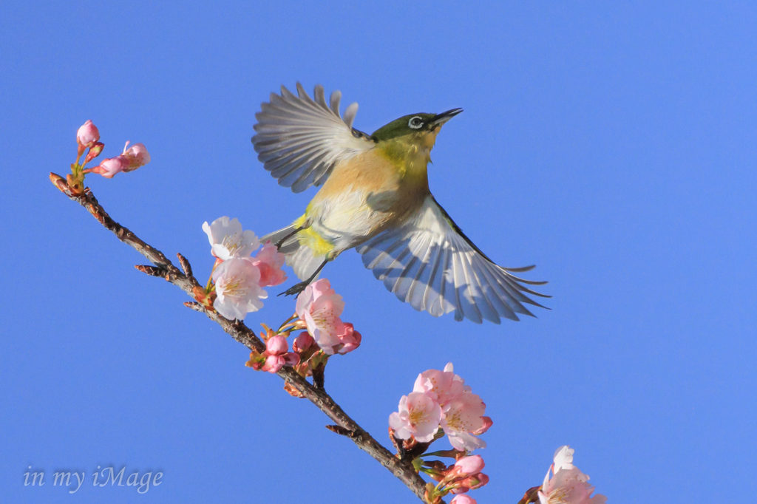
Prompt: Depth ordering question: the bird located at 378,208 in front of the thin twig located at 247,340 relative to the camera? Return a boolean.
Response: false

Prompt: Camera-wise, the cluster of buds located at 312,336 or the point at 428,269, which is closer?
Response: cluster of buds located at 312,336

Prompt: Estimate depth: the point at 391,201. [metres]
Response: 0.418

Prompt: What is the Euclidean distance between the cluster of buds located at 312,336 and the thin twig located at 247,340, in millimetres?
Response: 26

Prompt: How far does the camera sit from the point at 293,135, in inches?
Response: 16.8

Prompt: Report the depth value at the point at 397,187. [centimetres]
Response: 41.7

